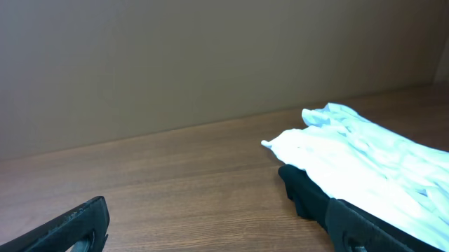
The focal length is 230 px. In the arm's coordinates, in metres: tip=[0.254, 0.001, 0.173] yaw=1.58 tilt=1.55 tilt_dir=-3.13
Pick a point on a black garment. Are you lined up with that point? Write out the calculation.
Black garment: at (304, 192)
Where the gripper would land if it went straight down: below the picture
Gap right in the picture ≈ 0.079 m
Gap up in the picture ≈ 0.168 m
Picture right, in the arm's axes = (cos(yaw), sin(yaw)) = (cos(1.58), sin(1.58)) = (-0.009, 1.000)
Picture up, in the arm's axes = (-sin(yaw), cos(yaw)) = (-1.000, -0.009)
Move = gap right × picture right + gap up × picture up = 0.079 × (-0.009, 1.000) + 0.168 × (-1.000, -0.009) = (-0.169, 0.077) m
New position = tip + move = (0.254, 0.001) + (-0.169, 0.077) = (0.085, 0.078) m
Length of the move = √((-0.169)² + 0.077²) = 0.186 m
Lined up (within 0.02 m)? 0.186 ≥ 0.02, so no
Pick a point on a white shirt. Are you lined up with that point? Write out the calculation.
White shirt: at (365, 157)
Where the gripper would land if it went straight down: below the picture
Gap right in the picture ≈ 0.191 m
Gap up in the picture ≈ 0.229 m
Picture right, in the arm's axes = (cos(yaw), sin(yaw)) = (cos(1.58), sin(1.58)) = (-0.009, 1.000)
Picture up, in the arm's axes = (-sin(yaw), cos(yaw)) = (-1.000, -0.009)
Move = gap right × picture right + gap up × picture up = 0.191 × (-0.009, 1.000) + 0.229 × (-1.000, -0.009) = (-0.231, 0.189) m
New position = tip + move = (0.254, 0.001) + (-0.231, 0.189) = (0.023, 0.190) m
Length of the move = √((-0.231)² + 0.189²) = 0.298 m
Lined up (within 0.02 m)? 0.298 ≥ 0.02, so no
